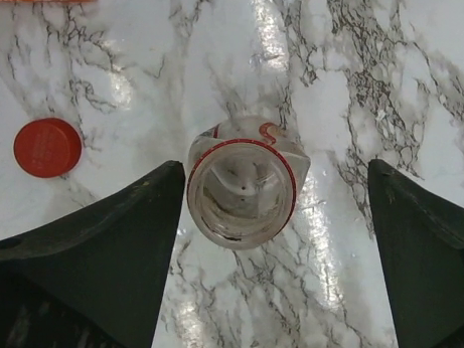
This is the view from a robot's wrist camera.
Q1. Which way does the red cap at 47,148 travel if it's shoved outward, away from the photo's middle, right or left?
A1. left

Q2. From the camera's point of view, which way should the gripper move to get away from the red cap at 47,148, right or left?
A2. right

